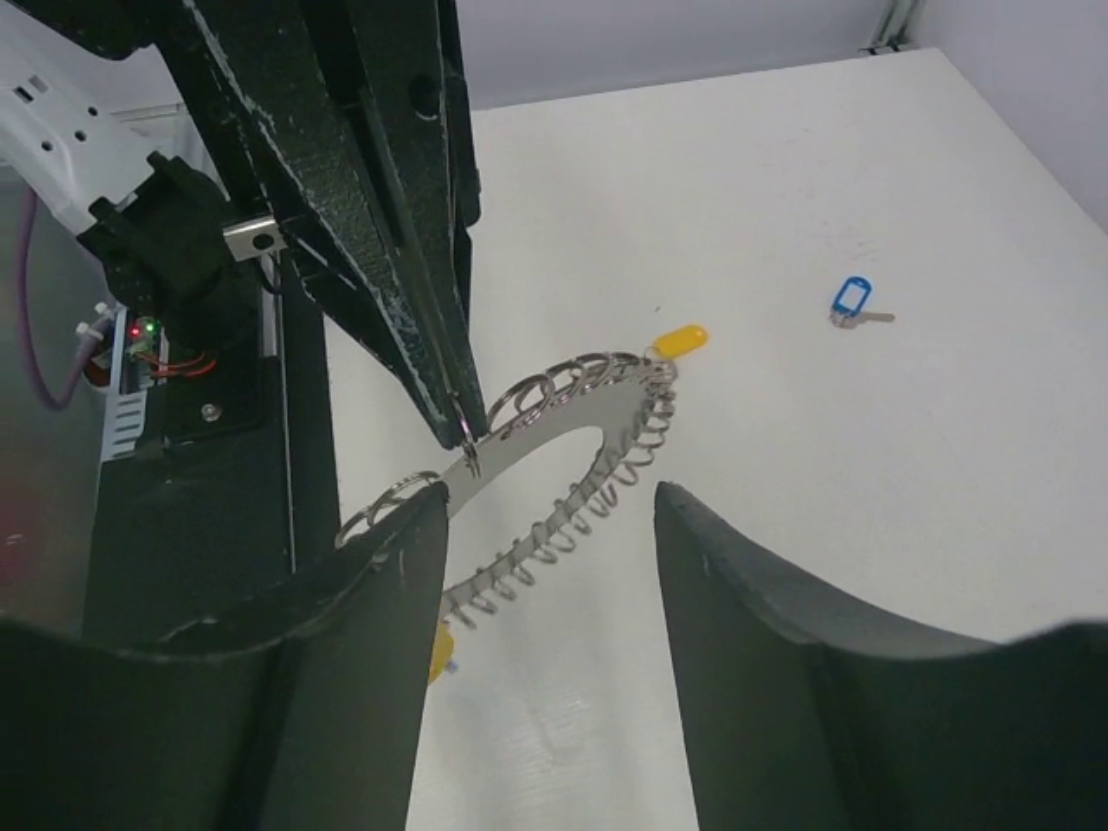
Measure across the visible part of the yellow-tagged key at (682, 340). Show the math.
True size ≈ 4.6 cm
Endpoints: (657, 352), (706, 330)
Size in the image = sqrt((706 - 657)^2 + (352 - 330)^2) = 54 px
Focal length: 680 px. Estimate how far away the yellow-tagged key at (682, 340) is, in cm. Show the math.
Distance from the camera = focal length * true size / size in the image = 680 * 4.6 / 54 = 57.9 cm
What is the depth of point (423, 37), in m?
0.148
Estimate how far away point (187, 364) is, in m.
0.512
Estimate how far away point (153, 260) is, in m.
0.416
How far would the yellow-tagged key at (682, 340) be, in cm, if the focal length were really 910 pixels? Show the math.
Distance from the camera = focal length * true size / size in the image = 910 * 4.6 / 54 = 77.5 cm
